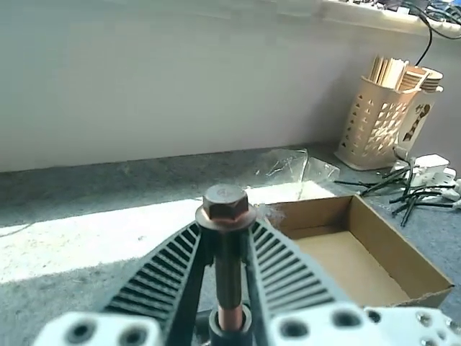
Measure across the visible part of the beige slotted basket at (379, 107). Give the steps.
Actual span: about 15.1 cm
Edges: (361, 169), (387, 88)
Apparent span = sqrt((387 - 361)^2 + (169 - 88)^2) = 85 px
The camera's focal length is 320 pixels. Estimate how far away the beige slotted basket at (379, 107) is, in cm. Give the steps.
Distance = focal length * actual span / apparent span = 320 * 15.1 / 85 = 56.8 cm
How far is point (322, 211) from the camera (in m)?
0.42
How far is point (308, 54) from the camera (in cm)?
55.9
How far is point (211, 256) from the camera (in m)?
0.12
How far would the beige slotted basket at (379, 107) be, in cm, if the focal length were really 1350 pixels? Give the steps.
Distance = focal length * actual span / apparent span = 1350 * 15.1 / 85 = 239.8 cm
